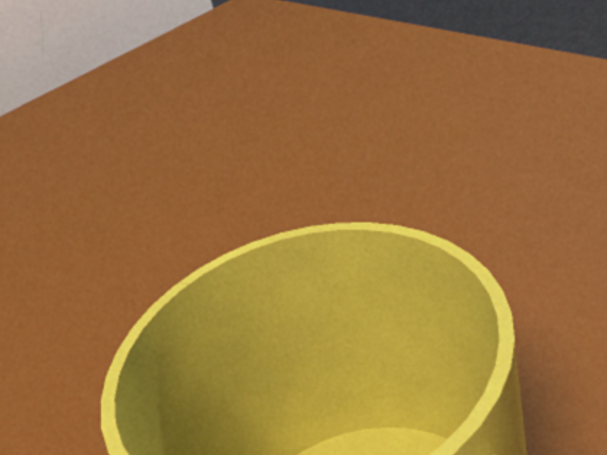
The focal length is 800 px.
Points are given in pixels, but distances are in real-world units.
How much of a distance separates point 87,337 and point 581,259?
19.8 cm

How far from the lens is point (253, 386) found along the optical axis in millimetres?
227

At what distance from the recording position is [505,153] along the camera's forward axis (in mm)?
368

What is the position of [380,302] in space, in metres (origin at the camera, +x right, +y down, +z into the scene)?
(0.021, 0.020, 0.217)

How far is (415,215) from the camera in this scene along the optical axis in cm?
34.5

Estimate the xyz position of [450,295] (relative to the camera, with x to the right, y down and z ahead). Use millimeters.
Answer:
(36, 17, 197)

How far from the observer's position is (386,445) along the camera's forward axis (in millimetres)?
243

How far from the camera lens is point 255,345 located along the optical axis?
222mm

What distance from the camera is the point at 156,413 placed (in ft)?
0.641

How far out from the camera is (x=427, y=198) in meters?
0.354

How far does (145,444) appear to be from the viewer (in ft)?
0.609

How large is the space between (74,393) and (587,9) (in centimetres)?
263.0

